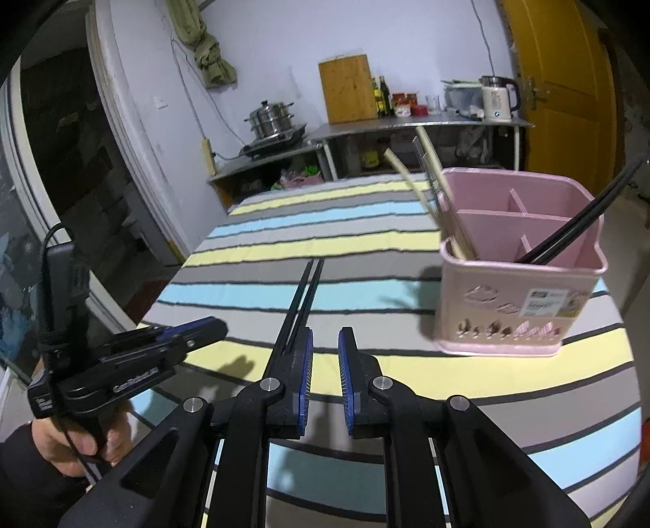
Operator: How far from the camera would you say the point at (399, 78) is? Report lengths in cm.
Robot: 113.2 cm
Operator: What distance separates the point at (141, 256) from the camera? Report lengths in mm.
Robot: 2572 mm
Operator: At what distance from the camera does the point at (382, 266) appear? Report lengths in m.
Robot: 0.326 m
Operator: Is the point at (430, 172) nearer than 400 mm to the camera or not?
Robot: Yes
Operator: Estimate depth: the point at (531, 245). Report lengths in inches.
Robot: 6.0 in
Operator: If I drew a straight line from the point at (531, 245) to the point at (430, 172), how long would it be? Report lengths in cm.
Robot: 10.7 cm
